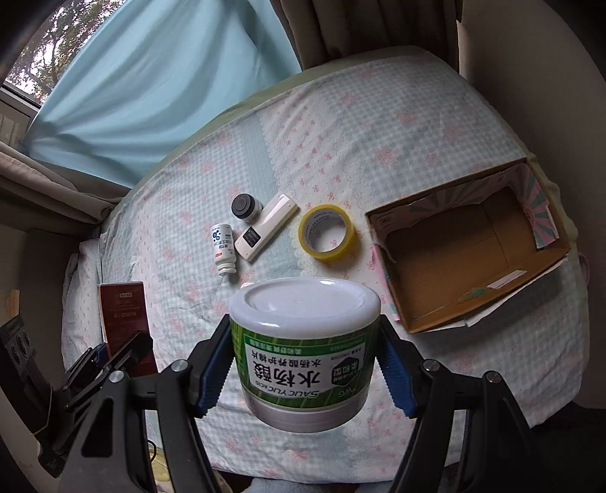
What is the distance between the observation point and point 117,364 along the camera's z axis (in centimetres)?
11.8

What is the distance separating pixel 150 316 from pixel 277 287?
2.125 feet

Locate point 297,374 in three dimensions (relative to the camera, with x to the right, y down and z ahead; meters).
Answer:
(-0.002, 0.040, 0.074)

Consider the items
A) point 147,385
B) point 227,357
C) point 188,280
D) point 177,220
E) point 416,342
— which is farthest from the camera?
point 177,220

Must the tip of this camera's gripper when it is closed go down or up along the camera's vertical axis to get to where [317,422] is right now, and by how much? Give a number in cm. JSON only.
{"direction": "down", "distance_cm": 3.1}

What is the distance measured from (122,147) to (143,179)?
29.6 cm

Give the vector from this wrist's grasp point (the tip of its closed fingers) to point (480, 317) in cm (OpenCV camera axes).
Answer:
(23.0, 3.8, 10.3)

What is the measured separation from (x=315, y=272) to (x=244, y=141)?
407mm

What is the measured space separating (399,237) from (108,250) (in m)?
1.083

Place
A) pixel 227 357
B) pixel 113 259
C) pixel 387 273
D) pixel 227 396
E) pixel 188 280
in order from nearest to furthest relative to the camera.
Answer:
pixel 227 357 → pixel 387 273 → pixel 227 396 → pixel 188 280 → pixel 113 259

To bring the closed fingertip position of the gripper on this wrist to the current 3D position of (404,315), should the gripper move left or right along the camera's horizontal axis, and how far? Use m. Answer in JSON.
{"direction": "right", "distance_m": 0.132}

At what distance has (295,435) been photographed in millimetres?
361

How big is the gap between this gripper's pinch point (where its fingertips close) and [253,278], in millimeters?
356

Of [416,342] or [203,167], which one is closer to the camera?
[416,342]

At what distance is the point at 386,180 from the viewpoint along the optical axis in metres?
0.401

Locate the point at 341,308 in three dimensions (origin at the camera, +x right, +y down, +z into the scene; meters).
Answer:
(0.015, 0.019, 0.090)

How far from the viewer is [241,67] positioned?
2.121 feet

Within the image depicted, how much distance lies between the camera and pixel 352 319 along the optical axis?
0.262ft

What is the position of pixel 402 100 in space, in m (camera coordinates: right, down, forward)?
(0.230, -0.372, 0.414)

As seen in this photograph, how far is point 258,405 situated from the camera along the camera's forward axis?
3.31 inches

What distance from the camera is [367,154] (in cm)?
42.5

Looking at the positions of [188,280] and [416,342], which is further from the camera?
[188,280]

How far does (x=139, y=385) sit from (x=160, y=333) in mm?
610

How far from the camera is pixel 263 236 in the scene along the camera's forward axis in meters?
0.460

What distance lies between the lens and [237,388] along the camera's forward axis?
0.428 m

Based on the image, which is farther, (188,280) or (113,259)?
(113,259)

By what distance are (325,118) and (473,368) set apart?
0.600m
